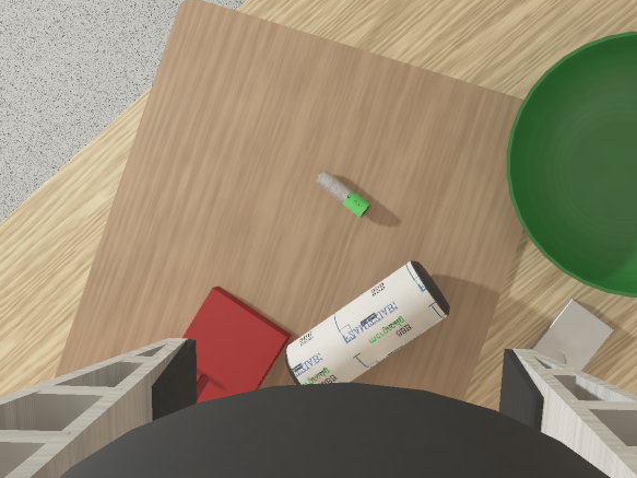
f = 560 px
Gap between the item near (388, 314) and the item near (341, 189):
6 centimetres
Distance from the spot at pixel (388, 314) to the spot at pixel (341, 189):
12 centimetres
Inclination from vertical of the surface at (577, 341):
90 degrees
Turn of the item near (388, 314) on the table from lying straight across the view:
35 degrees
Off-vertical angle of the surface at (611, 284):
24 degrees
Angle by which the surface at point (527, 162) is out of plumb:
44 degrees
